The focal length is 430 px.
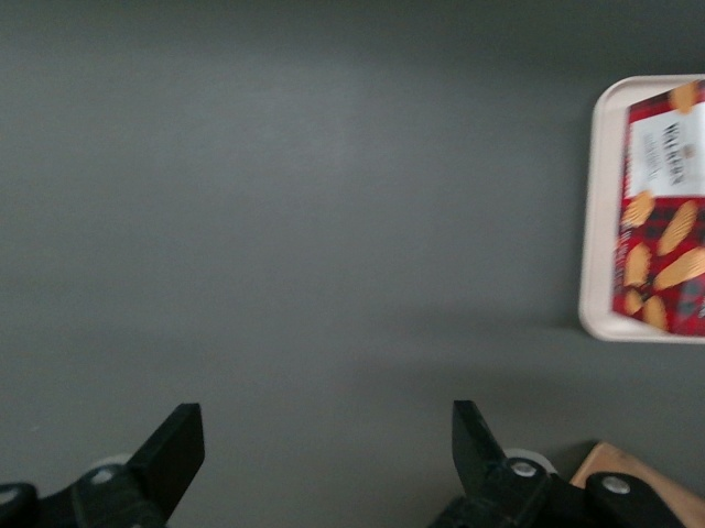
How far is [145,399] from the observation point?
0.524 m

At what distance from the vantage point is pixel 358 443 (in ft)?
1.651

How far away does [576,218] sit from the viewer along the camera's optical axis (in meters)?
0.447

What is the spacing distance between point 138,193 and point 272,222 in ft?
0.530

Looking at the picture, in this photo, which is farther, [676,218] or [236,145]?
[236,145]

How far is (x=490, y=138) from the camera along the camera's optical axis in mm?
444

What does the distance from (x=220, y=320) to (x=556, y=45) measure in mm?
466

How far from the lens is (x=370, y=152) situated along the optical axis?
458 millimetres

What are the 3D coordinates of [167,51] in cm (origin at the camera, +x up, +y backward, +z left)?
(24.0, -46.5, 20.6)

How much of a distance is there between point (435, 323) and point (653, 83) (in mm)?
326

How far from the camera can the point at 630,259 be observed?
42.8 centimetres

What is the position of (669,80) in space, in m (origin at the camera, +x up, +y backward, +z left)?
(0.187, -0.420, -0.309)

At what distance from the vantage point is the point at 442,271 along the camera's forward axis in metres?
0.467

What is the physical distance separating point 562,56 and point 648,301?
25.8 centimetres

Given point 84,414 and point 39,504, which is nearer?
point 39,504

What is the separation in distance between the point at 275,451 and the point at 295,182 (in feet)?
1.055

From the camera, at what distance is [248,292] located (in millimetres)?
492

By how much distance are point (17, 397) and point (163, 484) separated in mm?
576

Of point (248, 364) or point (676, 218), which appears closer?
point (676, 218)

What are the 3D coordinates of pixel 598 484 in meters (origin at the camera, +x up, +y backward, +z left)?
(-0.049, -0.097, -0.055)

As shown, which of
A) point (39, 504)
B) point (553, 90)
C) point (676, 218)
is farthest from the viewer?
point (553, 90)

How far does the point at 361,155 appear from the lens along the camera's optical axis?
0.459 metres

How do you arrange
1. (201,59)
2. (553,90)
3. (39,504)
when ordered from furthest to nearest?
(201,59), (553,90), (39,504)
